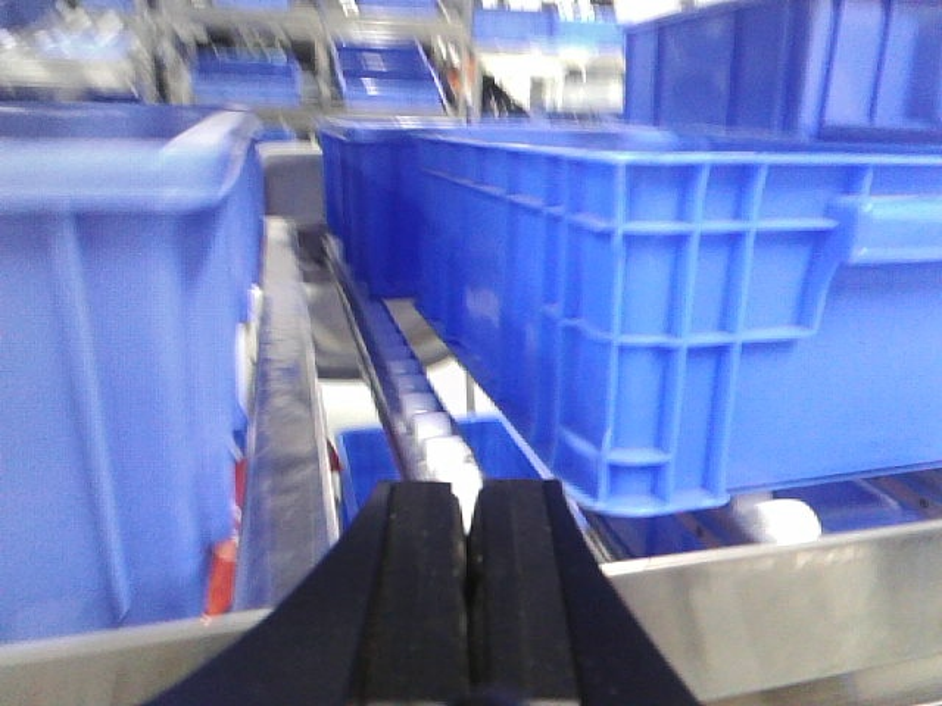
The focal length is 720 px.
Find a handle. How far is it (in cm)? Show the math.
Pixel: (888, 228)
Edges: (885, 196), (886, 263)
Span in the image = sqrt((886 - 885)**2 + (263 - 196)**2) = 67 px
Actual span ~ 2.8 cm
Depth = focal length * actual span / span in the image = 720 * 2.8 / 67 = 30.1 cm
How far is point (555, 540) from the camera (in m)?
0.096
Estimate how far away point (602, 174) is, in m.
0.300
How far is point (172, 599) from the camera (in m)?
0.255
